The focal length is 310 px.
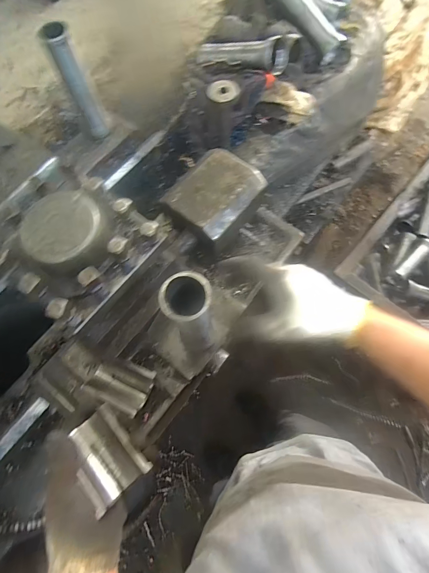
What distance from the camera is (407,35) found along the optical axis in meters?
1.038

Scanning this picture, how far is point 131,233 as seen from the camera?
1.202ft

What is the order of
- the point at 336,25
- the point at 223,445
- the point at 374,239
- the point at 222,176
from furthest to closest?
the point at 223,445 > the point at 374,239 > the point at 336,25 > the point at 222,176

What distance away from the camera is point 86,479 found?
0.322 metres

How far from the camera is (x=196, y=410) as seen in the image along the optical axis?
1269mm

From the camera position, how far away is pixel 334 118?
74.5 centimetres

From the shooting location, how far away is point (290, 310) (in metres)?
0.337

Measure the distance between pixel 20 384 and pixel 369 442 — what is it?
4.113 feet

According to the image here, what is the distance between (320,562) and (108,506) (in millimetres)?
214

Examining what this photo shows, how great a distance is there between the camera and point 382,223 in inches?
35.14

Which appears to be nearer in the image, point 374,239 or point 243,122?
point 243,122

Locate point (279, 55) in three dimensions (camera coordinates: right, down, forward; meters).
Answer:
(0.125, -0.444, 0.606)

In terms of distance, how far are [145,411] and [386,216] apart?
82.9cm

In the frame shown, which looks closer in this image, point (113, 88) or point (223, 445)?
point (223, 445)

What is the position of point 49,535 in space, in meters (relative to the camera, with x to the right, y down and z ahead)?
(-0.153, 0.230, 0.291)

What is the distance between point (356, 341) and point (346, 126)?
0.704 meters

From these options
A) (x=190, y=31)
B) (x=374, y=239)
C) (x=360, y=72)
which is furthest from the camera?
(x=190, y=31)

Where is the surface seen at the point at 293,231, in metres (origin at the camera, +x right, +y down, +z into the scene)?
(0.142, -0.099, 0.567)

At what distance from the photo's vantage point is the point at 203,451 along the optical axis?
1239 millimetres

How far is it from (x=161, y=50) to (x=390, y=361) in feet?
7.134

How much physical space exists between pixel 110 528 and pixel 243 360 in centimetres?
105.9

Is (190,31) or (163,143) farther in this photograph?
(190,31)

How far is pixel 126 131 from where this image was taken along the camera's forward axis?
2.226ft
